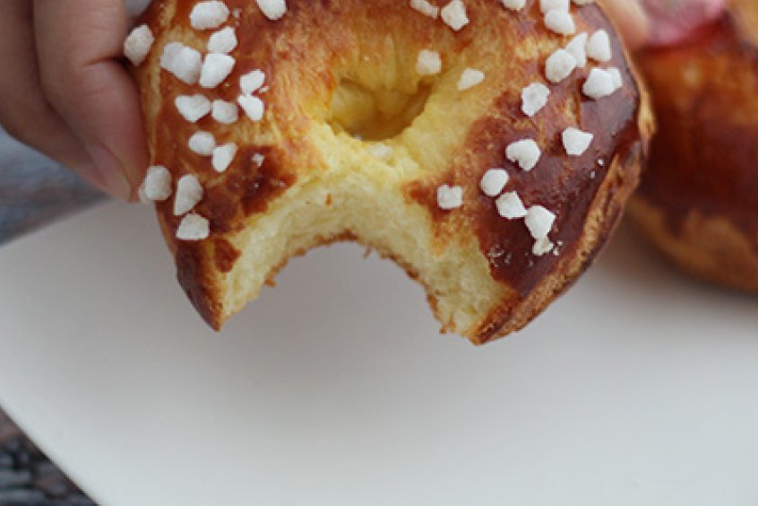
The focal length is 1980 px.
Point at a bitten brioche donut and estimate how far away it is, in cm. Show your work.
Position in the image: (388, 108)
Endpoints: (133, 69), (641, 146)
Size in pixels = √((641 - 133)² + (146 - 69)²) = 514 px
True size ≈ 8.3 cm
Distance from the camera = focal length × true size / size in pixels = 1980 × 8.3 / 514 = 32.0 cm
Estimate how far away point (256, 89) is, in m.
0.312
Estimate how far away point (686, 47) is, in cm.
37.9
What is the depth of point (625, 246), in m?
0.381
